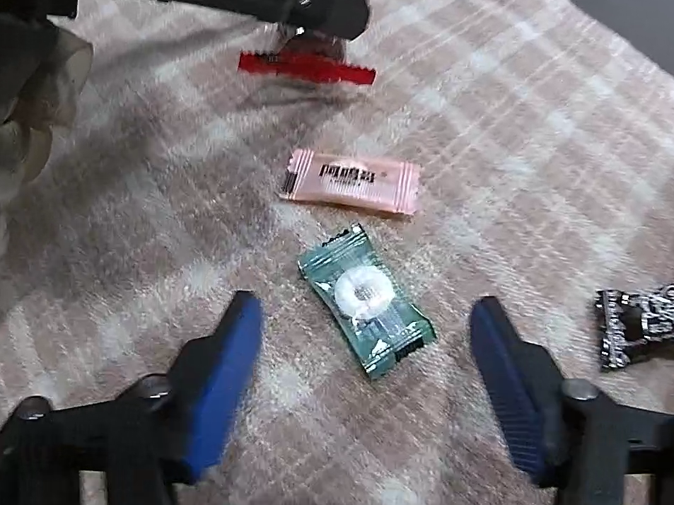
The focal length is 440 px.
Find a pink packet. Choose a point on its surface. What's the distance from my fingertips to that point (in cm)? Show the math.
Where the fingertips would meet: pixel (364, 311), depth: about 12.9 cm
Pink packet: pixel (317, 177), depth: about 15.7 cm
Forward = object depth - fingertip depth = 15.7 - 12.9 = 2.8 cm
Right of the fingertips: about -1.7 cm
Down from the fingertips: about -4.2 cm
Straight-line distance = sqrt(forward^2 + right^2 + down^2) = sqrt(2.8^2 + (-1.7)^2 + (-4.2)^2) = 5.3 cm
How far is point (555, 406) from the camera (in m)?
0.071
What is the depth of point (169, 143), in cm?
16.6
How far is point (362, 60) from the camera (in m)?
0.192
